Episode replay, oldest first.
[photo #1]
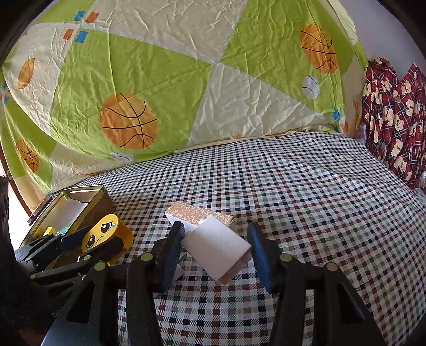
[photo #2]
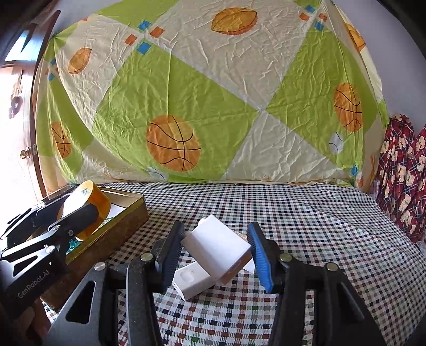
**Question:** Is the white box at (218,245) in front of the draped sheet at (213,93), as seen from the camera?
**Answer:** yes

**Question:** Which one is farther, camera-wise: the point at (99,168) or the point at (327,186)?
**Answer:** the point at (99,168)

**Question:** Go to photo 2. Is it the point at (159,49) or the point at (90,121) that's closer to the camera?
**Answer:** the point at (159,49)

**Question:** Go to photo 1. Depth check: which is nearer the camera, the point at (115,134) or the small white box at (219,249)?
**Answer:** the small white box at (219,249)

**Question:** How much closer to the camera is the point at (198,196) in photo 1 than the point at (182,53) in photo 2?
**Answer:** 6.9 centimetres

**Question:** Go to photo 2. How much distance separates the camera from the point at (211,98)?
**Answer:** approx. 37.3 centimetres

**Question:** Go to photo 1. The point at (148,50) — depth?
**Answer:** approx. 25.2 centimetres

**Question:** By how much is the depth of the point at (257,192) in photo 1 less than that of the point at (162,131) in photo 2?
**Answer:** 16.7 centimetres

